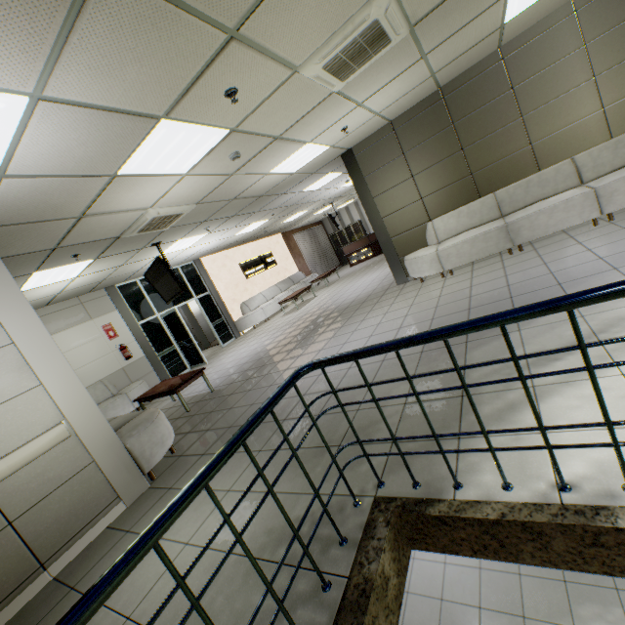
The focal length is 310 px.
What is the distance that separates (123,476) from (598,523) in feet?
13.5

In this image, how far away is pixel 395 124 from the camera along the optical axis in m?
6.40

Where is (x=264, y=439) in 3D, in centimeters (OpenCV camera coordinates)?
(-53, 141, 346)

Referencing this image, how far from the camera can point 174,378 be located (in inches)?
263

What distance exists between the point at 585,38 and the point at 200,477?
7.70m

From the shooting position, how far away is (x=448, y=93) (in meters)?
5.84

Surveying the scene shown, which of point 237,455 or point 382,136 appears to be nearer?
point 237,455

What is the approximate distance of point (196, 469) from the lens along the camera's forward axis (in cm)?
355

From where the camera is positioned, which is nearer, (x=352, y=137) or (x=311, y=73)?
(x=311, y=73)

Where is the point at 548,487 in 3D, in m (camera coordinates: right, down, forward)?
(1.20, 0.90, 1.60)

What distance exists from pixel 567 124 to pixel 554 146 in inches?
13.8

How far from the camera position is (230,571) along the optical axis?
2.02 meters

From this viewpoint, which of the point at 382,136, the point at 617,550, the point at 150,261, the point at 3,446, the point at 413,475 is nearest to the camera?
the point at 617,550

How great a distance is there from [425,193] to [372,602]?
6.78 m

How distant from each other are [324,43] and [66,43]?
7.08 ft

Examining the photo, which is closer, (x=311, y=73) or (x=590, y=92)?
(x=311, y=73)

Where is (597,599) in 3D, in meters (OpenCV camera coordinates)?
(3.37, 3.39, 3.70)

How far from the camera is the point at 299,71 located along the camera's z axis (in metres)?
3.16

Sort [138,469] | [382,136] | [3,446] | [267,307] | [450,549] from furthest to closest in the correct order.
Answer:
[267,307] > [382,136] > [138,469] > [3,446] > [450,549]

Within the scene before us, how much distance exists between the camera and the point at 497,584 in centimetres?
426

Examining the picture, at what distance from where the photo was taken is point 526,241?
545 centimetres

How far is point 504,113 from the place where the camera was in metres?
5.60

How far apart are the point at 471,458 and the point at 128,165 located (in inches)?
163
